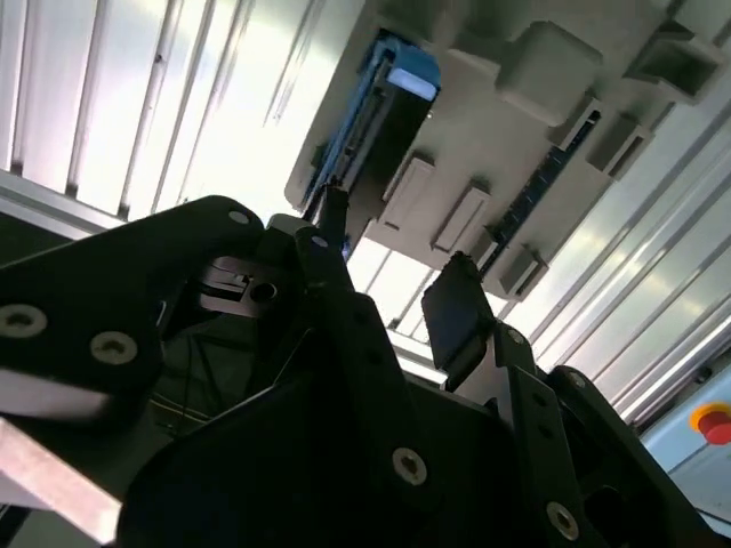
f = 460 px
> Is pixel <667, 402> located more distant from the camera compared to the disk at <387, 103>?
yes
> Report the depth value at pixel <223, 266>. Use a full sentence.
The distance from the camera to pixel <223, 266> is 9.8 centimetres.
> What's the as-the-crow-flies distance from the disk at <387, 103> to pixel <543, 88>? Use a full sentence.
The estimated distance from pixel <543, 88> to the disk at <387, 103> is 5.8 centimetres.
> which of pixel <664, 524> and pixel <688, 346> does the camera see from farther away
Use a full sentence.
As for pixel <664, 524> and pixel <688, 346>, the farther away is pixel <688, 346>.
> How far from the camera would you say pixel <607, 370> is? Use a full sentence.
Pixel <607, 370> sits 42.2 centimetres from the camera.
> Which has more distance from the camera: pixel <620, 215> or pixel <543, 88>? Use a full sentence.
Of pixel <543, 88> and pixel <620, 215>, the one sitting further away is pixel <620, 215>.
